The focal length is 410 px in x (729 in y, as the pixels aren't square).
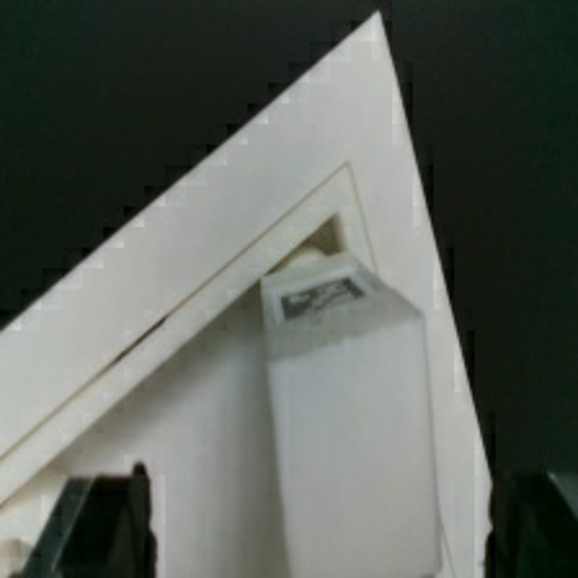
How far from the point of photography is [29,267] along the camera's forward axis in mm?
154

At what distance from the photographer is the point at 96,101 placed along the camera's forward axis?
0.496 feet

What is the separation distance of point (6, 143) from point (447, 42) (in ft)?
0.549

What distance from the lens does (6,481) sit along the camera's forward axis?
133 millimetres

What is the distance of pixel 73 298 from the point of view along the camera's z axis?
0.128m

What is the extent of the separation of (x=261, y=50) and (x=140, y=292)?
0.068 metres

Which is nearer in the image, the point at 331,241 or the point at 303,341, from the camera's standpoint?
the point at 303,341

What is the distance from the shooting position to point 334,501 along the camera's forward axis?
0.244 ft

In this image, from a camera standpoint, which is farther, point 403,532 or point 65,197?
point 65,197

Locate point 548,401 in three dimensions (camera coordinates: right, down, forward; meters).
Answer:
(0.110, 0.028, 0.177)

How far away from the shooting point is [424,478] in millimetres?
75

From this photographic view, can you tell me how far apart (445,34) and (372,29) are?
0.046 meters

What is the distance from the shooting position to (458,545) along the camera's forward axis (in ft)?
0.482

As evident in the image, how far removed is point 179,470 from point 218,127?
77mm

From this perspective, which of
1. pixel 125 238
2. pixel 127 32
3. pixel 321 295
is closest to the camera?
pixel 321 295

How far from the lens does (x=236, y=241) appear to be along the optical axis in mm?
131

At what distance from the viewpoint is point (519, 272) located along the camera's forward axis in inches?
6.70

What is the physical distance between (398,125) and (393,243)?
2.2 cm

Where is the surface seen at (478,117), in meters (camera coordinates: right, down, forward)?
(0.074, -0.037, 0.163)

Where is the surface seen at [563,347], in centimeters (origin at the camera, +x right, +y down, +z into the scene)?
(11.6, 1.5, 17.6)

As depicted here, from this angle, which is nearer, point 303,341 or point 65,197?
point 303,341

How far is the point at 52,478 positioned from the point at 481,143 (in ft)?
0.595

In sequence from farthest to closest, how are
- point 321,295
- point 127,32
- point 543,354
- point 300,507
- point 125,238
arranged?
point 543,354, point 127,32, point 125,238, point 321,295, point 300,507
